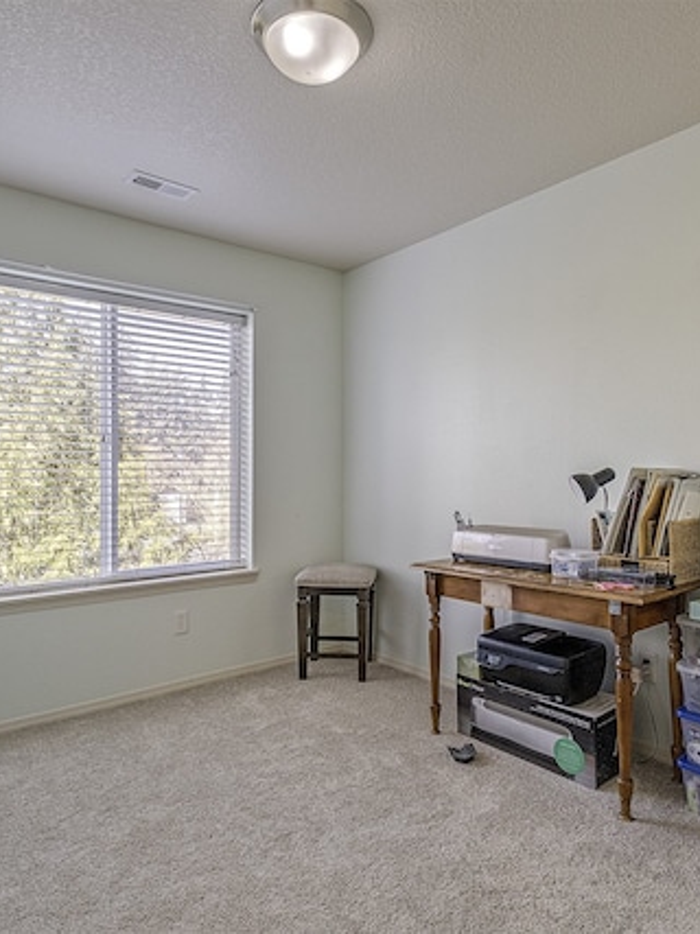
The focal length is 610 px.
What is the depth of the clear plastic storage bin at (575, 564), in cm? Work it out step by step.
Edges: (550, 562), (598, 566)
True size ≈ 18.3 cm
Size in pixels = √((598 − 550)² + (566 − 562)²) = 48 px
Depth = focal length × true size / size in pixels = 610 × 18.3 / 48 = 232.6 cm
